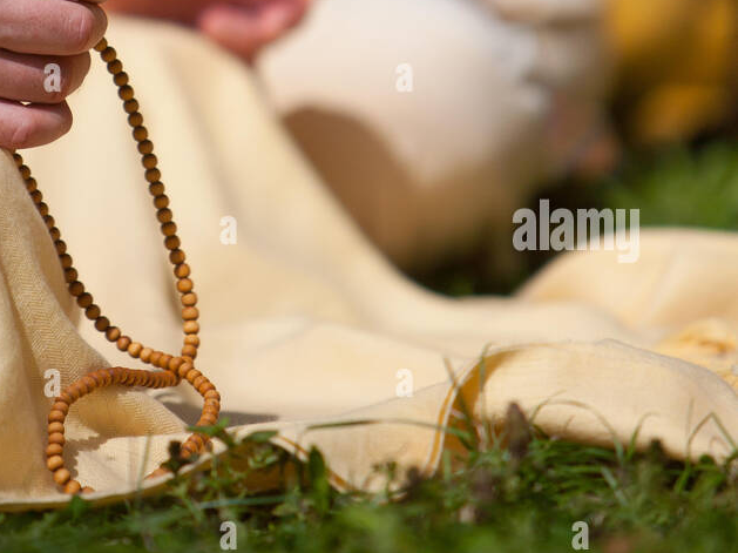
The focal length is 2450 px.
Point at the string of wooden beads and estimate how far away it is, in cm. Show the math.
Pixel: (109, 329)
Edges: (102, 39), (151, 476)
Apparent size = √((151 - 102)² + (476 - 39)²) = 440 px
Physical size ≈ 19.0 cm
Distance = focal length · physical size / apparent size = 2450 · 19.0 / 440 = 105.8 cm
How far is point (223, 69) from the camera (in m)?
1.31
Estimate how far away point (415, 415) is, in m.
1.01
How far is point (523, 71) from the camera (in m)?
1.47
